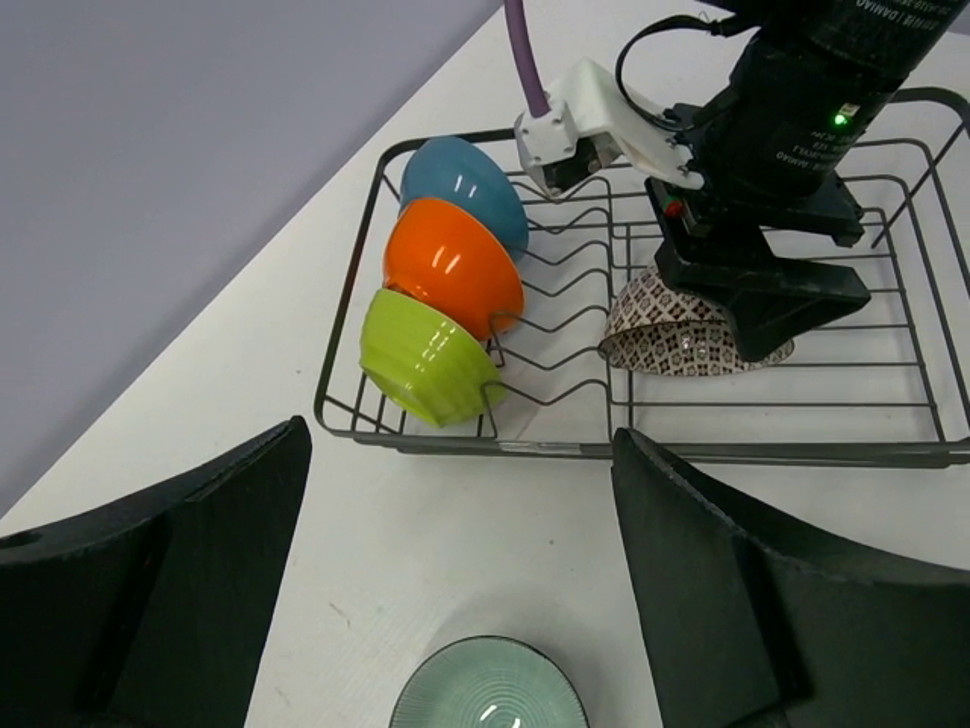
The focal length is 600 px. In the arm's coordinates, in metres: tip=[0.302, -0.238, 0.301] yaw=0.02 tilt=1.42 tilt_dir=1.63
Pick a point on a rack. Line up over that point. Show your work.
Rack: at (870, 390)
Spot straight below the gripper: (572, 612)
Offset right in the picture: about 0.217 m
Offset up in the picture: about 0.140 m
Picture right, in the arm's axes = (cos(yaw), sin(yaw)) = (cos(0.02), sin(0.02)) = (1.000, 0.020)
Picture up, in the arm's axes = (-sin(yaw), cos(yaw)) = (-0.020, 1.000)
Move = offset right * picture right + offset up * picture up = 0.217 * (1.000, 0.020) + 0.140 * (-0.020, 1.000) = (0.214, 0.144) m
Goal = tip + move = (0.302, -0.238) + (0.214, 0.144) = (0.516, -0.094) m
Distance to move = sqrt(0.214^2 + 0.144^2) = 0.258 m
Already lined up (within 0.02 m)? 0.258 >= 0.02, so no
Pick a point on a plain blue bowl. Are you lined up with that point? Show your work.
Plain blue bowl: at (449, 167)
Spot straight below the gripper: (572, 612)
Offset right in the picture: about -0.057 m
Offset up in the picture: about 0.274 m
Picture right, in the arm's axes = (cos(yaw), sin(yaw)) = (cos(0.02), sin(0.02)) = (1.000, 0.020)
Picture up, in the arm's axes = (-sin(yaw), cos(yaw)) = (-0.020, 1.000)
Move = offset right * picture right + offset up * picture up = -0.057 * (1.000, 0.020) + 0.274 * (-0.020, 1.000) = (-0.062, 0.273) m
Goal = tip + move = (0.302, -0.238) + (-0.062, 0.273) = (0.240, 0.035) m
Distance to move = sqrt((-0.062)^2 + 0.273^2) = 0.280 m
Lined up (within 0.02 m)? 0.280 >= 0.02, so no
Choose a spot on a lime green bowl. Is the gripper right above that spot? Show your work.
Lime green bowl: at (422, 360)
Spot straight below the gripper: (572, 612)
Offset right in the picture: about -0.073 m
Offset up in the picture: about 0.130 m
Picture right, in the arm's axes = (cos(yaw), sin(yaw)) = (cos(0.02), sin(0.02)) = (1.000, 0.020)
Picture up, in the arm's axes = (-sin(yaw), cos(yaw)) = (-0.020, 1.000)
Move = offset right * picture right + offset up * picture up = -0.073 * (1.000, 0.020) + 0.130 * (-0.020, 1.000) = (-0.076, 0.129) m
Goal = tip + move = (0.302, -0.238) + (-0.076, 0.129) = (0.226, -0.109) m
Distance to move = sqrt((-0.076)^2 + 0.129^2) = 0.150 m
Lined up (within 0.02 m)? 0.150 >= 0.02, so no
